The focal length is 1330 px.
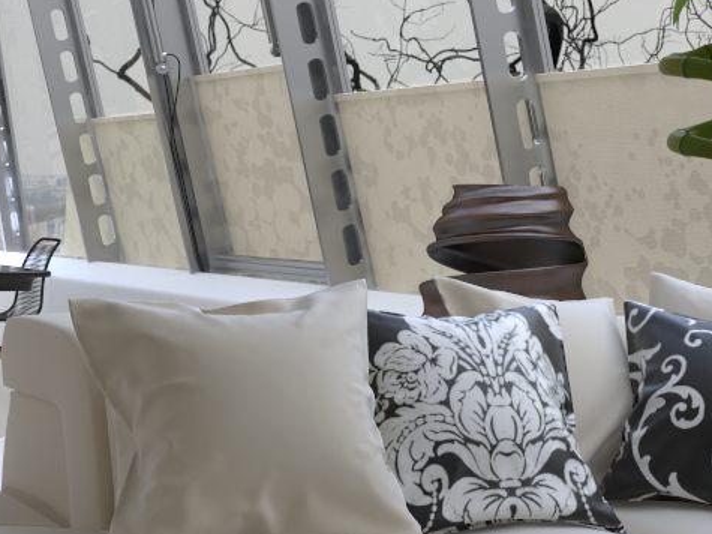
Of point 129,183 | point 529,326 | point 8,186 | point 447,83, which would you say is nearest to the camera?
point 529,326

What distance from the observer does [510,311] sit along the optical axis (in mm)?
2999

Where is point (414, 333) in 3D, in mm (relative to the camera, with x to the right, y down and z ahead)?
(122, 137, 2771)

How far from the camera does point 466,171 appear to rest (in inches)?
243

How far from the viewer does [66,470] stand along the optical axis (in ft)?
9.29

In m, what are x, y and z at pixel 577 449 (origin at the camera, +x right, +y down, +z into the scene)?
(0.46, 0.38, 2.77)

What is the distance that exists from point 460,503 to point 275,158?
508 cm

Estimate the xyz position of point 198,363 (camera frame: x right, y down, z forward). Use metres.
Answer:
(-0.29, 0.17, 2.46)

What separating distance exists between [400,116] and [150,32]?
2103 millimetres

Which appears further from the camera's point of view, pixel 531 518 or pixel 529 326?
pixel 529 326

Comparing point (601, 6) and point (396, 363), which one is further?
point (601, 6)

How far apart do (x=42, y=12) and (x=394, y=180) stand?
12.2 ft

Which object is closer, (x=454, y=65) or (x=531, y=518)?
(x=531, y=518)

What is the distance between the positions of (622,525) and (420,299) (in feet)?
12.0

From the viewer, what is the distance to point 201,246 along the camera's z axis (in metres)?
8.26

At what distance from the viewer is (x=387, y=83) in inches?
260

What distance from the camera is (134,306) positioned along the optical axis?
2.57 meters

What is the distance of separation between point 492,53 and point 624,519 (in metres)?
3.03

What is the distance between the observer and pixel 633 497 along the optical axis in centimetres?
290

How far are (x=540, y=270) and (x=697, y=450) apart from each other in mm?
1710

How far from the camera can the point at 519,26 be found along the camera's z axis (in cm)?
560

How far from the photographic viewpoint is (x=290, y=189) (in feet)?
24.6

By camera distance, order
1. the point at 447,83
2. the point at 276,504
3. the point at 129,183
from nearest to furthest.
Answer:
the point at 276,504, the point at 447,83, the point at 129,183
